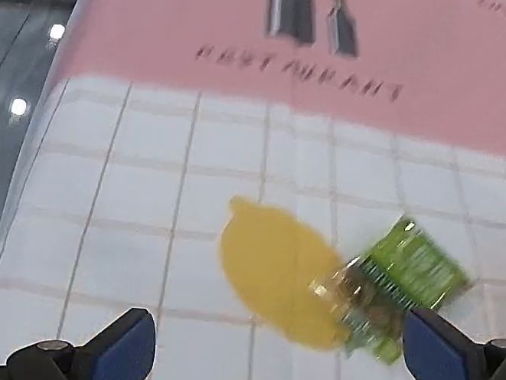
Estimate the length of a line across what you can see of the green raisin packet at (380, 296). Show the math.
Real span ≈ 6.9 cm
Edges: (347, 330), (434, 243)
Span in the image = √((434 − 347)² + (330 − 243)²) = 123 px
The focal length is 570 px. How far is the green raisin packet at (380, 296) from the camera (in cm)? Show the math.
Distance from the camera = focal length × real span / span in the image = 570 × 6.9 / 123 = 32.0 cm
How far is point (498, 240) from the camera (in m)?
0.364
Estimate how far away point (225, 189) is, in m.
0.338
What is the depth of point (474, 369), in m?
0.103
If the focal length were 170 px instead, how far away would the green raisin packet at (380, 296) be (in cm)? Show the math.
Distance from the camera = focal length × real span / span in the image = 170 × 6.9 / 123 = 9.5 cm
